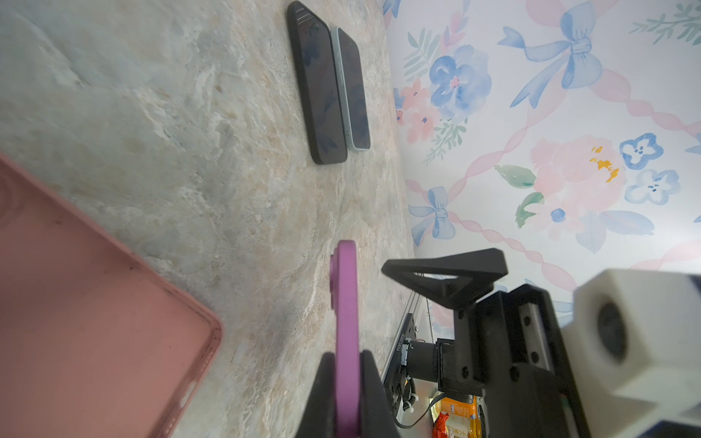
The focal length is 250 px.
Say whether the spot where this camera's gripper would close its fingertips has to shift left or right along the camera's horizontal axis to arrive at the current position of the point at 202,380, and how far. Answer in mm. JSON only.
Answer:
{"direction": "left", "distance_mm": 84}

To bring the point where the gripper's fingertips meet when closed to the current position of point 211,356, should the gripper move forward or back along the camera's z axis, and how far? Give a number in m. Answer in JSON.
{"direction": "forward", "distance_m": 0.056}

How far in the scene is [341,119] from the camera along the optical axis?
314 millimetres

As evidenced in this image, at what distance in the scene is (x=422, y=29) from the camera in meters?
0.595

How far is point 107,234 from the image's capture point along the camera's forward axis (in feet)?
0.375

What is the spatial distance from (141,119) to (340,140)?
0.211 metres

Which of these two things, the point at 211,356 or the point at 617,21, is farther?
the point at 617,21

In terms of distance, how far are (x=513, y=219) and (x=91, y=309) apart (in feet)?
2.412

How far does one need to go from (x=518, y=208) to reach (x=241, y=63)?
656mm

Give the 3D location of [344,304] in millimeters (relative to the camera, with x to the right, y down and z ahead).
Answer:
(0, 26, 86)

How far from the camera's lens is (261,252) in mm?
196

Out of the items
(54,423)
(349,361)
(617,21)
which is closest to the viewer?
(349,361)

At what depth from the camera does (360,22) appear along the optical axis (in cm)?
43.1

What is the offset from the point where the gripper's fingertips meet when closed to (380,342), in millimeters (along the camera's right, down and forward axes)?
(62, 133, 314)

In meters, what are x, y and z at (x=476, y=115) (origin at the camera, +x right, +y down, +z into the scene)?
(0.321, -0.246, 0.591)

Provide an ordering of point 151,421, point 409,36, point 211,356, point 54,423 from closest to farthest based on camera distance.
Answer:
1. point 54,423
2. point 151,421
3. point 211,356
4. point 409,36

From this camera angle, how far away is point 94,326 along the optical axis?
0.108m

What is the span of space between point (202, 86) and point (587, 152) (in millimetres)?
705

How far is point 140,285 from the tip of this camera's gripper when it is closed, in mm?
109

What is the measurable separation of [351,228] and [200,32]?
9.56 inches

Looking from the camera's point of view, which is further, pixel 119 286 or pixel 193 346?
pixel 193 346

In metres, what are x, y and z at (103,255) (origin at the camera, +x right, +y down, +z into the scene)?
(-0.111, 0.013, 0.113)

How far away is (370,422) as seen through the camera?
0.062 metres

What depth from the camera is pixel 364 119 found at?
1.249ft

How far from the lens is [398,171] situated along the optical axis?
578 millimetres

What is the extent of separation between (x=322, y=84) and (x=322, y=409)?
0.946 feet

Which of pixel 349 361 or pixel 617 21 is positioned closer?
pixel 349 361
